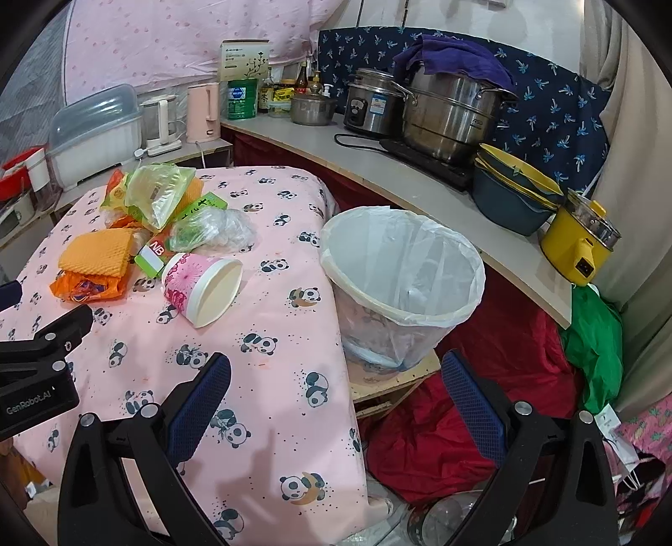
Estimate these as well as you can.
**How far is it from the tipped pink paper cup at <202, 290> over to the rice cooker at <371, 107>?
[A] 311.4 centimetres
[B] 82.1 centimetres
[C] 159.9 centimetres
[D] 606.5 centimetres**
[B] 82.1 centimetres

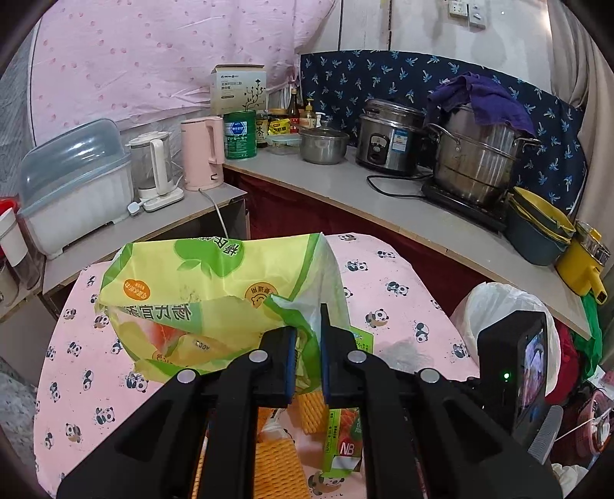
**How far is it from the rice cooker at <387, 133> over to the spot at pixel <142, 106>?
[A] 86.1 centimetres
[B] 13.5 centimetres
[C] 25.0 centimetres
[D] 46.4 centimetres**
[A] 86.1 centimetres

